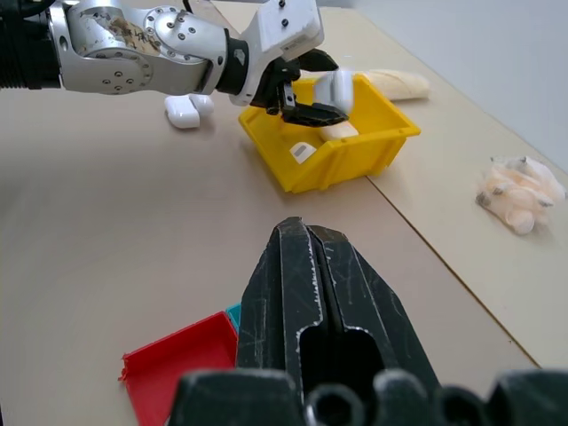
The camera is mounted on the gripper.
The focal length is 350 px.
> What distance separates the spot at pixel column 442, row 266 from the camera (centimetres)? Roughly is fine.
37 cm.
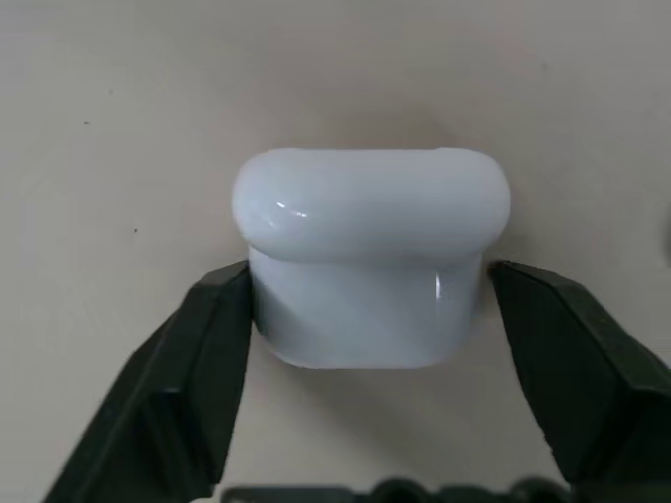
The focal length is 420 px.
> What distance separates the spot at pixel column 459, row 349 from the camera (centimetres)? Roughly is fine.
9 cm.
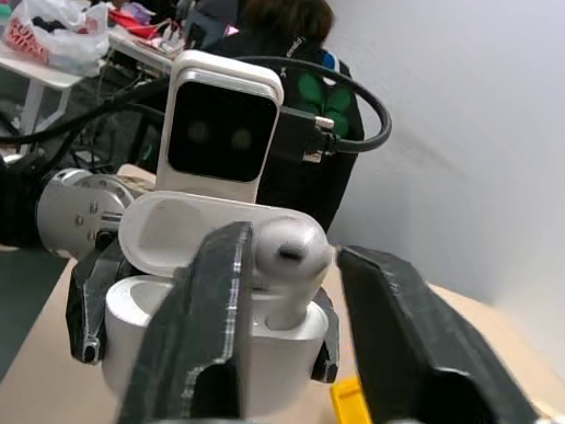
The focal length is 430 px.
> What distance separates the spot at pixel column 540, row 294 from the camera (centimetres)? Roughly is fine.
77 cm.
